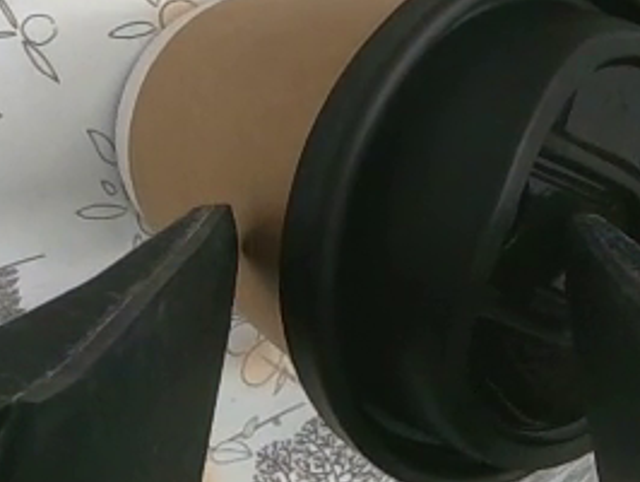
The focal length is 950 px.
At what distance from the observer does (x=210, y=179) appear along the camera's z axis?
169mm

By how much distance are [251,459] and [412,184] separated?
14.9cm

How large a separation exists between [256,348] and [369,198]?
0.13m

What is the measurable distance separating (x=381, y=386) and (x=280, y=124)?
4.3 centimetres

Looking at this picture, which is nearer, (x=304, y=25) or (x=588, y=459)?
(x=304, y=25)

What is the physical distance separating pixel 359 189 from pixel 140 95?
9.0 centimetres

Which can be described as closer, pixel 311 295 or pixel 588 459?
pixel 311 295

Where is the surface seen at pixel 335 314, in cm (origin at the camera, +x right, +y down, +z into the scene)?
(0.2, 1.0, 13.1)

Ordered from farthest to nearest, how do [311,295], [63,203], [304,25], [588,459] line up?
[588,459] → [63,203] → [304,25] → [311,295]

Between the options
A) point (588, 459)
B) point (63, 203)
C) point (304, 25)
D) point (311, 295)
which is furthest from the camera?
point (588, 459)

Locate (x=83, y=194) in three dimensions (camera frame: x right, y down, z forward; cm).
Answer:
(-5.1, -1.1, 21.1)

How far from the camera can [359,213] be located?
5.10 inches

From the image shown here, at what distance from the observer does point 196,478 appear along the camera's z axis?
0.436 ft

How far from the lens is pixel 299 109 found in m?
0.14

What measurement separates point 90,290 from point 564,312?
72 millimetres

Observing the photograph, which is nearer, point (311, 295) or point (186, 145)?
point (311, 295)

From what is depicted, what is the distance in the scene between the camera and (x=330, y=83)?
0.455ft

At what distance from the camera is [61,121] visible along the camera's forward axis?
0.667 ft

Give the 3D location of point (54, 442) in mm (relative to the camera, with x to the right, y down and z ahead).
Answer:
(-21, 16, 81)

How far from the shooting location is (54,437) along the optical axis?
8.1 centimetres

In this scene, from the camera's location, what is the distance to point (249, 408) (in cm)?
25.3

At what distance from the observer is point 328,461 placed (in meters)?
0.28

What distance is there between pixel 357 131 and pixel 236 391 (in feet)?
0.45
